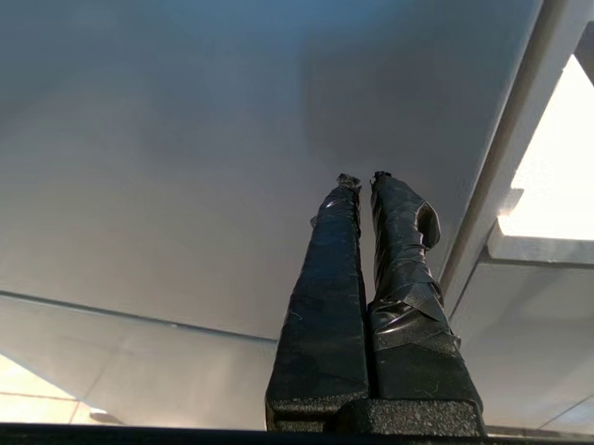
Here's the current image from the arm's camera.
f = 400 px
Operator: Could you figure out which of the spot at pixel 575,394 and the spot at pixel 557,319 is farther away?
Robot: the spot at pixel 575,394
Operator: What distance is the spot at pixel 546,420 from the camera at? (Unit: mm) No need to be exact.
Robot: ~849 millimetres
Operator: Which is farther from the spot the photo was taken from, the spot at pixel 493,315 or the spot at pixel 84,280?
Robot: the spot at pixel 493,315
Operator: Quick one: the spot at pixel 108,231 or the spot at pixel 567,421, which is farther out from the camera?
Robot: the spot at pixel 567,421
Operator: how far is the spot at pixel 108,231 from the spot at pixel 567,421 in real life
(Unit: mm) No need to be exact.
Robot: ~1005 millimetres
